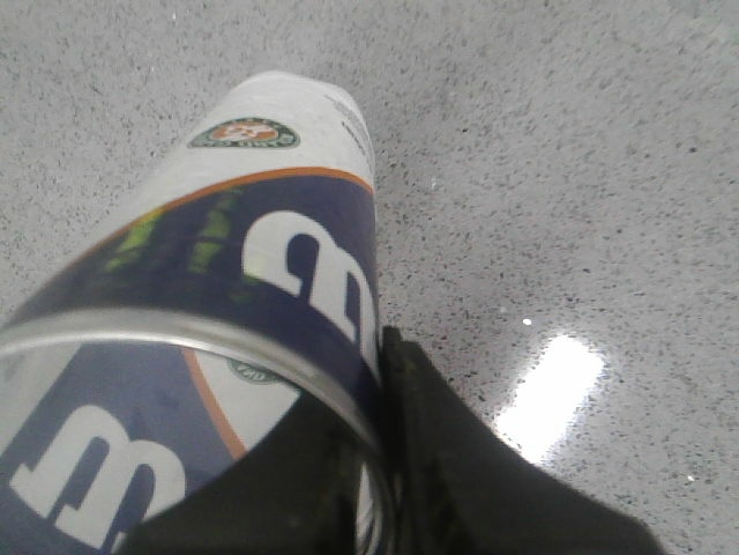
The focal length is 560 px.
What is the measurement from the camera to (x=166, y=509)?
0.061m

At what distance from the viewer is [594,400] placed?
0.932ft

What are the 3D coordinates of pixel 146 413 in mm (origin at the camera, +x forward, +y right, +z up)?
(137, -54, -39)

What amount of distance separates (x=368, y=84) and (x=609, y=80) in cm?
13.1

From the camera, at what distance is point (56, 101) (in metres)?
0.357

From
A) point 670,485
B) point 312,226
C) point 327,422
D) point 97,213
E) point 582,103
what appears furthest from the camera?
point 97,213

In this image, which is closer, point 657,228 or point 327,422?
point 327,422

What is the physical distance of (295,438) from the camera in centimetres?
8.0

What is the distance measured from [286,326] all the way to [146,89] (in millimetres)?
306

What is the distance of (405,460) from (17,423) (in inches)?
3.49

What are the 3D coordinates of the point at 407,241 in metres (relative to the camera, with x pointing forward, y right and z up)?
(0.310, 0.020, 0.006)

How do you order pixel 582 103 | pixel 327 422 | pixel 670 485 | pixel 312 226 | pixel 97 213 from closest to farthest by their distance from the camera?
1. pixel 327 422
2. pixel 312 226
3. pixel 670 485
4. pixel 582 103
5. pixel 97 213

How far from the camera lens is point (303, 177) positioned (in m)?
0.137

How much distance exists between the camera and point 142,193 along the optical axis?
140 millimetres

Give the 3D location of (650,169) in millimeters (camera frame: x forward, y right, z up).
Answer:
(297, 146, 43)

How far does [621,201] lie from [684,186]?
0.031 m

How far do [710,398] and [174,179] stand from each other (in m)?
0.268

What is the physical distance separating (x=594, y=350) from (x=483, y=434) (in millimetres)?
229

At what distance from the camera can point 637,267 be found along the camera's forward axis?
0.290m

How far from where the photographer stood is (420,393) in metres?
0.092

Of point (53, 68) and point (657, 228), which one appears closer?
point (657, 228)

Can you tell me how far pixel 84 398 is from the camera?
13.1cm
